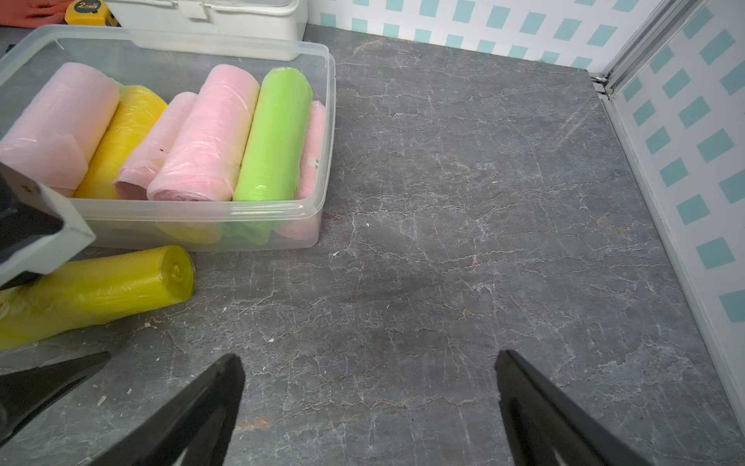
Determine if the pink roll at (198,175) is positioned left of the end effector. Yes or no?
Yes
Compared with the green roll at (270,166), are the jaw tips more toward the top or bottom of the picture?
Bottom
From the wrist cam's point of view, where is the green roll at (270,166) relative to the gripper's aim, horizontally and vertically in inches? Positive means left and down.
3.2, -1.3
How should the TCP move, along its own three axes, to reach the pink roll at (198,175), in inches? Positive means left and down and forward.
5.1, -1.2, 5.1
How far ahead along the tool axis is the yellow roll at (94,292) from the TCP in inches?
3.8
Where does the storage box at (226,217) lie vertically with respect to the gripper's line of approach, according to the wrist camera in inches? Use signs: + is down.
-0.3
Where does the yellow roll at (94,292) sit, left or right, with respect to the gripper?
left
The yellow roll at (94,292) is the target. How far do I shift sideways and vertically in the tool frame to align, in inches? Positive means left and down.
8.5, 1.8
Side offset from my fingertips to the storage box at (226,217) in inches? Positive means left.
4.1
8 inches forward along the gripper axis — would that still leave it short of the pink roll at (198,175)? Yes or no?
No
